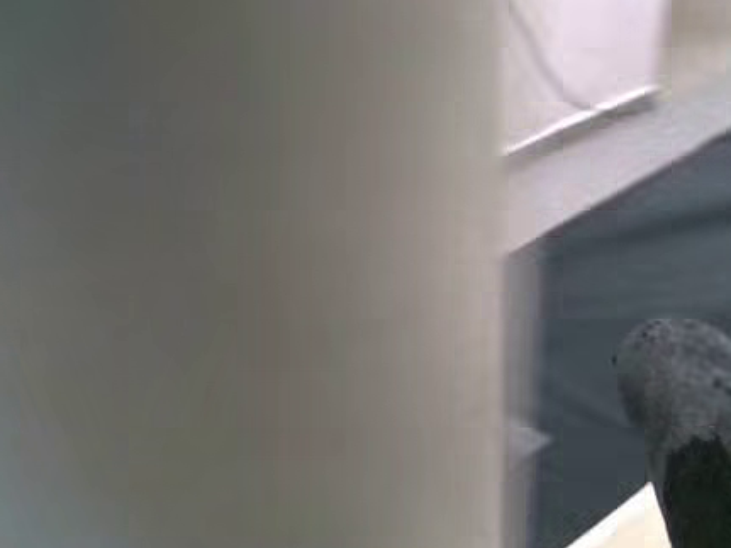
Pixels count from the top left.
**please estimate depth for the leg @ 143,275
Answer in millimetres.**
About 43 millimeters

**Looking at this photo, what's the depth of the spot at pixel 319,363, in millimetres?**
About 47 millimeters

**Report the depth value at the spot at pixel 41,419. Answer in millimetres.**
About 46 millimeters

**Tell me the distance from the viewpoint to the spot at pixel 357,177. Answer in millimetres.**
About 43 millimeters

